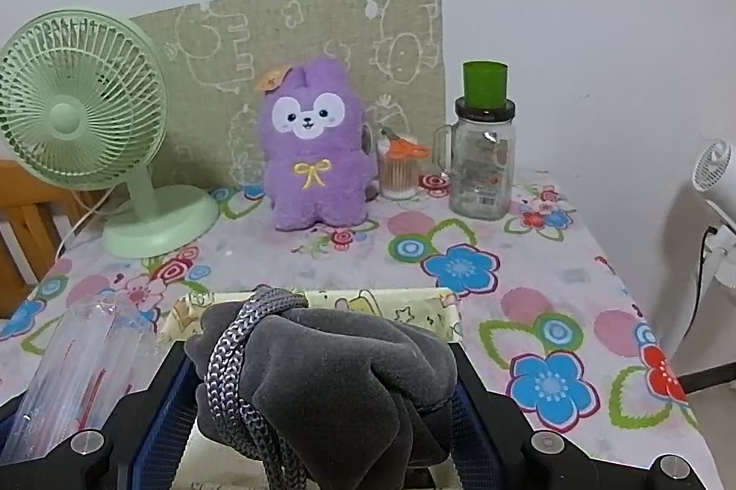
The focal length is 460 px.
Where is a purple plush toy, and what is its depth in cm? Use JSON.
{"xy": [318, 173], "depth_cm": 53.8}
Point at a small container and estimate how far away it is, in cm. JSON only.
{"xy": [475, 150], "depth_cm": 49.9}
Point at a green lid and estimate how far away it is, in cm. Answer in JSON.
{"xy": [484, 79], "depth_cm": 45.9}
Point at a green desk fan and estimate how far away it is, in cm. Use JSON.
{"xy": [78, 92], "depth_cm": 40.4}
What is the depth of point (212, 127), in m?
0.656
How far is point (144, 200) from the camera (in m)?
0.585
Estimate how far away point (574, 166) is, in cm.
63.6
